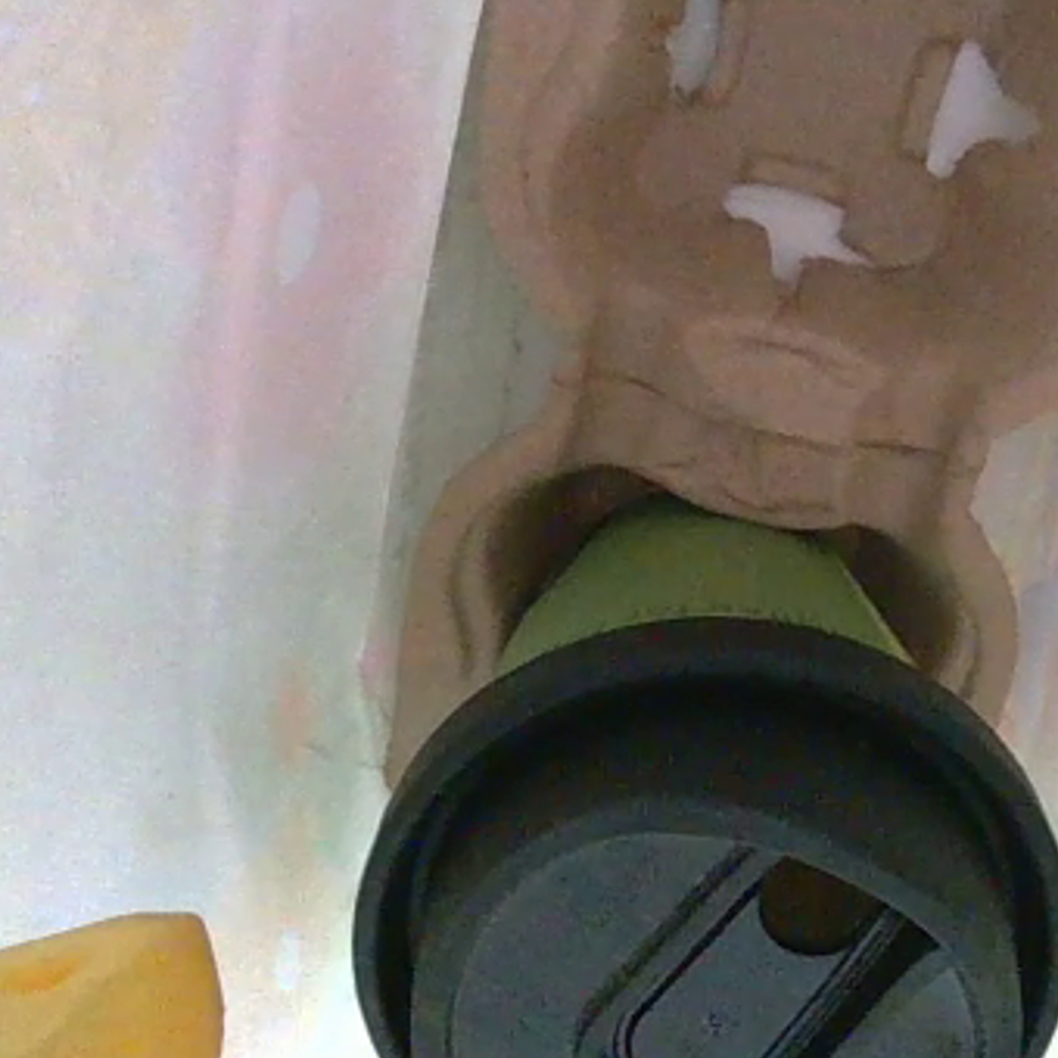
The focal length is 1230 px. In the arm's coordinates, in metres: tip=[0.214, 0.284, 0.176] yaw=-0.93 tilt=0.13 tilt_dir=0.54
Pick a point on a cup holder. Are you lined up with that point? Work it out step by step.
Cup holder: at (847, 169)
Spot straight below the gripper: (684, 755)
Error right in the picture ~ 0.030 m
Error up in the picture ~ 0.054 m
Picture right, in the arm's axes = (cos(yaw), sin(yaw)) = (cos(-0.93), sin(-0.93)) = (0.598, -0.802)
Picture up, in the arm's axes = (-sin(yaw), cos(yaw)) = (0.802, 0.598)
Move = error right * picture right + error up * picture up = 0.030 * (0.598, -0.802) + 0.054 * (0.802, 0.598) = (0.061, 0.008) m
Goal = tip + move = (0.214, 0.284) + (0.061, 0.008) = (0.275, 0.292) m
Length of the move = sqrt(0.061**2 + 0.008**2) = 0.062 m
Lined up (within 0.02 m)? 0.062 >= 0.02, so no
